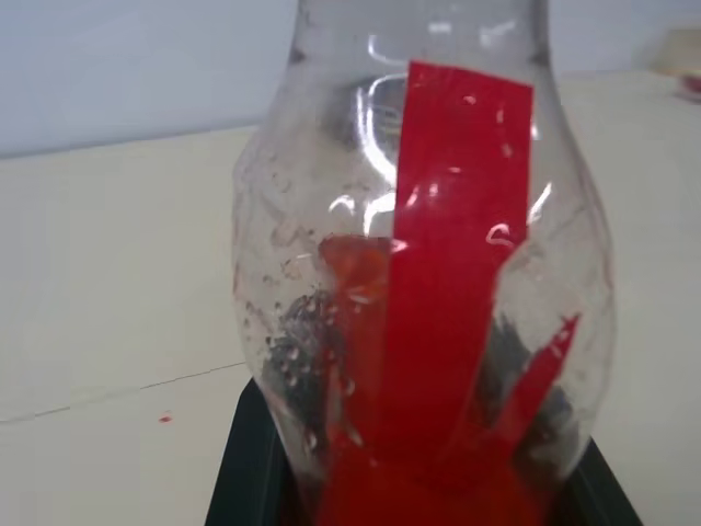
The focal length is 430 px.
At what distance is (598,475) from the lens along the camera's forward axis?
64mm

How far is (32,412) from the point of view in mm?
188

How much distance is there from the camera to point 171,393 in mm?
191

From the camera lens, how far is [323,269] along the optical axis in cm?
17.6

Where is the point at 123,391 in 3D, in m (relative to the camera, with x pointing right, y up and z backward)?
(-0.103, -0.057, -0.194)

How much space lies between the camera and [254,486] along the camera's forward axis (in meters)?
0.060

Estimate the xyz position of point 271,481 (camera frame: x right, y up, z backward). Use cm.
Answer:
(-1.1, -2.9, -5.9)

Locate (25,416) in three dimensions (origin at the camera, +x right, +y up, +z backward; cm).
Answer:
(-14.2, -6.6, -18.7)

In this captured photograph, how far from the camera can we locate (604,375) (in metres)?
0.170

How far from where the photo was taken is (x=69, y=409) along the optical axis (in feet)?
0.618

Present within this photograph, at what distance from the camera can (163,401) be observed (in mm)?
188

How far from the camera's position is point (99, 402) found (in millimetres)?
190
